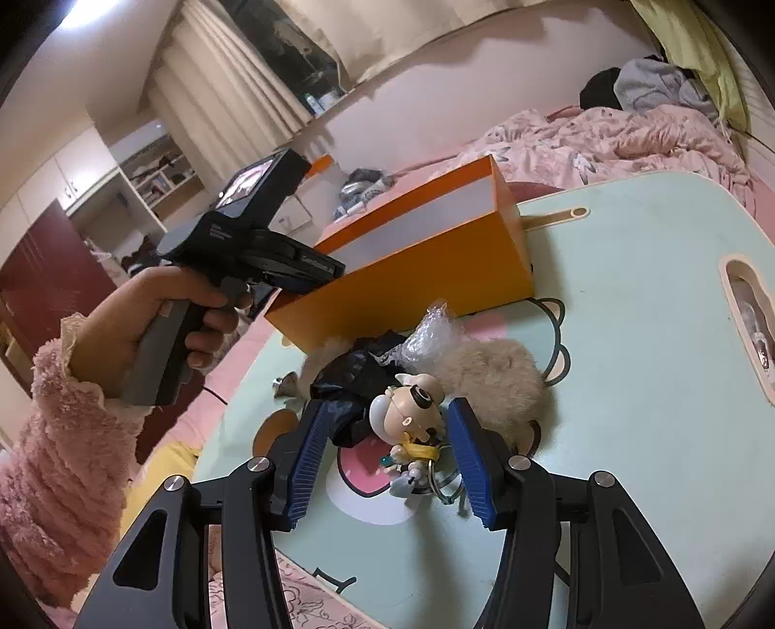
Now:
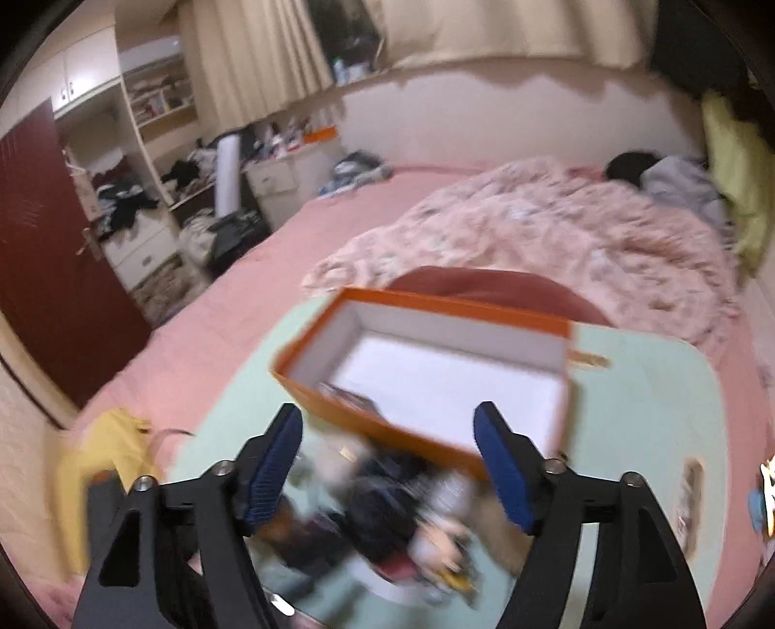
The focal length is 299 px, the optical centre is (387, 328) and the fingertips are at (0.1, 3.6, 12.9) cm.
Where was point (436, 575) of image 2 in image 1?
[398, 447]
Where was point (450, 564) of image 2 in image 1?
[413, 429]
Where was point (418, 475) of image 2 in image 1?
[394, 346]
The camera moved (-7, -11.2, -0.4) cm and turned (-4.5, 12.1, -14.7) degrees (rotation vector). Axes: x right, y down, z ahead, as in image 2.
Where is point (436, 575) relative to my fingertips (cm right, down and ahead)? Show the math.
Same point in image 1: (398, 447)
Lens distortion: too large to triangulate
Depth by eye ≈ 14.2 cm
Right of the camera ≈ 3.2 cm
Down from the camera ≈ 16.0 cm
From the fingertips = (right, down, depth) - fingertips = (3.2, 16.0, 14.2) - (0.1, 3.6, 12.9) = (3.1, 12.4, 1.3) cm
Is that point where the fingertips would close? no
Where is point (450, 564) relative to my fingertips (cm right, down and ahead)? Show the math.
Same point in image 1: (413, 429)
Lens distortion: too large to triangulate
Depth by eye ≈ 13.9 cm
Right of the camera ≈ 3.9 cm
Down from the camera ≈ 14.7 cm
From the fingertips = (right, down, depth) - fingertips = (3.9, 14.7, 13.9) - (0.1, 3.6, 12.9) = (3.8, 11.1, 1.0) cm
Is that point where the fingertips would close? no
